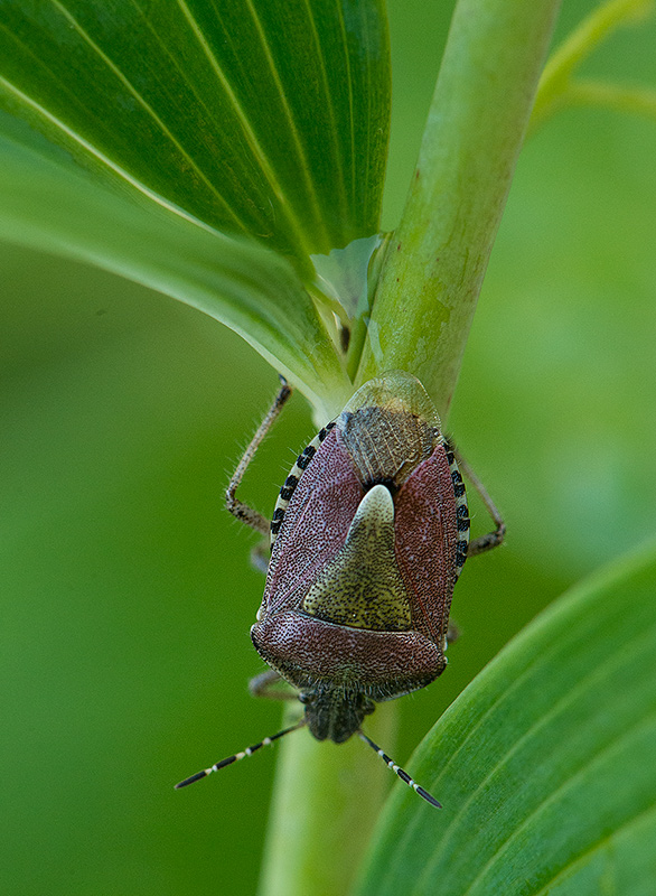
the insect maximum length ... 1 cm.
